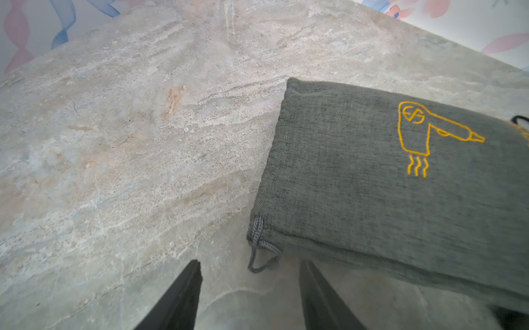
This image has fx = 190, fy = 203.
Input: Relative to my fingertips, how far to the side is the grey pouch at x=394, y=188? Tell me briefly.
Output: Maybe 0.102 m right.
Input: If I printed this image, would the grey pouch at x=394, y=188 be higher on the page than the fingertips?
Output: Yes.
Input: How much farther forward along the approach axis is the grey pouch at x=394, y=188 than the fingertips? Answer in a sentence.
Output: That'd be 0.052 m.
